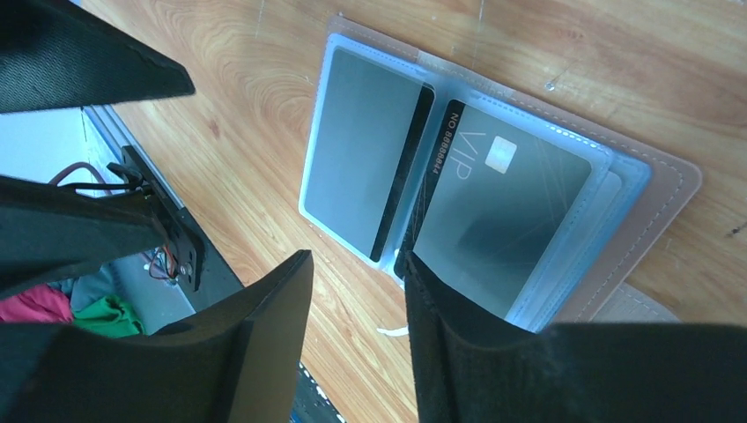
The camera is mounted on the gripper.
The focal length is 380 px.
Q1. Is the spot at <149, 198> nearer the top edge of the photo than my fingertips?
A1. yes

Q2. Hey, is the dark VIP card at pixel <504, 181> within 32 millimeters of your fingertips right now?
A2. no

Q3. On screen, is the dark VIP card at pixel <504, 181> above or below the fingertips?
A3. above

